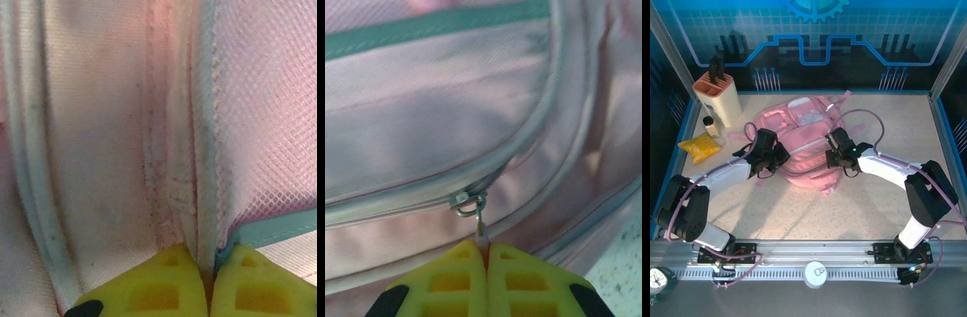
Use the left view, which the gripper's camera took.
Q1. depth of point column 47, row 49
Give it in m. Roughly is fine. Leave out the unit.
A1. 0.09

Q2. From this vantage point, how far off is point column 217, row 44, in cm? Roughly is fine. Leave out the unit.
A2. 8

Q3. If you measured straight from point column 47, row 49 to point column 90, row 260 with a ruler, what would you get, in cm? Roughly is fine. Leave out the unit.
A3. 6

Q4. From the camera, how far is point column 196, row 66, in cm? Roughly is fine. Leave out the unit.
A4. 8

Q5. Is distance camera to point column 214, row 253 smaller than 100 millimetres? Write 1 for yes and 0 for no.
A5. 1

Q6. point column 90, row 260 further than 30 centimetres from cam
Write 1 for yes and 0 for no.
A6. 0

